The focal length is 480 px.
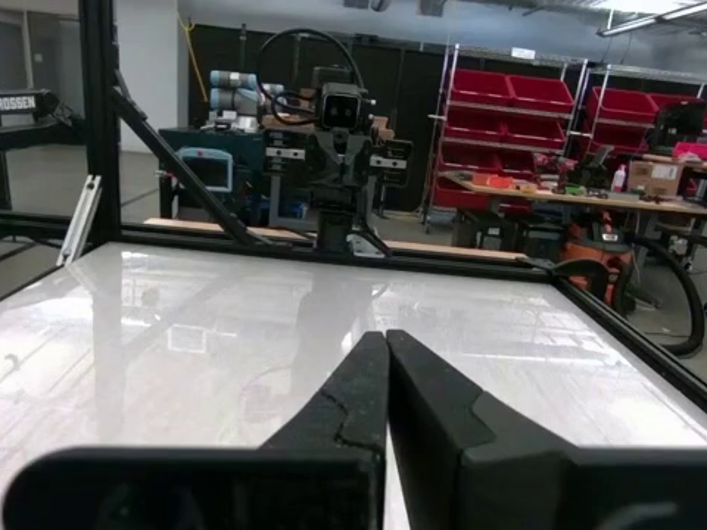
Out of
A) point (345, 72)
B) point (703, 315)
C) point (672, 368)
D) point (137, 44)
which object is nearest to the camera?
point (672, 368)

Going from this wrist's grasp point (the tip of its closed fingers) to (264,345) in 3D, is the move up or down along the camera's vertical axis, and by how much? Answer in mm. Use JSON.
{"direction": "down", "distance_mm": 63}

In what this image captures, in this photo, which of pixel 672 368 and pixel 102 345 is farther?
pixel 672 368

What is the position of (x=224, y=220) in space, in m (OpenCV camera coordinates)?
(-0.200, -0.069, 0.727)

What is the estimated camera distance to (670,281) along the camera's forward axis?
3182mm

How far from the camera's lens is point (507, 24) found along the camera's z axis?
13.865 ft

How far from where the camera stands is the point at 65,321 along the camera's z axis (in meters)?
0.48

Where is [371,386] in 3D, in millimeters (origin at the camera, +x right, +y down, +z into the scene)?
(3, 19, 76)

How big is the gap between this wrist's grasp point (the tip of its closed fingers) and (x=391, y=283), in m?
0.59

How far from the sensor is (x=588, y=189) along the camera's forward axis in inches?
127.21

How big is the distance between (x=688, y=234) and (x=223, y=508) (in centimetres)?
402.9

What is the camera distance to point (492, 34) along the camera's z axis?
166.71 inches

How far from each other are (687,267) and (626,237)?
59.6 centimetres

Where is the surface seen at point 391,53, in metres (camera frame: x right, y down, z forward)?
(0.302, -1.722, 3.877)

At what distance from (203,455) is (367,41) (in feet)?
13.92

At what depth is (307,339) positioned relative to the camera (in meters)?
0.51

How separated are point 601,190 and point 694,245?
2.871 feet

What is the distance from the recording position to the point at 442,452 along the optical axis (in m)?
0.07

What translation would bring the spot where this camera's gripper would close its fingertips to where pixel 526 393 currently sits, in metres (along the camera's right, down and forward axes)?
(0.157, 0.103, 0.346)

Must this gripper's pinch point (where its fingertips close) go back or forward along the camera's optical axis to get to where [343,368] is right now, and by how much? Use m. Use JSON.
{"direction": "back", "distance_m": 0.026}

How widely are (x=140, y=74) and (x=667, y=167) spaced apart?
4618 mm

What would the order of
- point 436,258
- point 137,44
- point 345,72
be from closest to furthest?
point 345,72
point 436,258
point 137,44

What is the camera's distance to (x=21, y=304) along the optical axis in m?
0.50

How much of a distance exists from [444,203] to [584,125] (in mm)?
1298

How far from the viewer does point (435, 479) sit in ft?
0.23

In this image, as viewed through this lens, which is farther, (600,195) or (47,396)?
(600,195)

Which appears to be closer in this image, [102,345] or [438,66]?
[102,345]
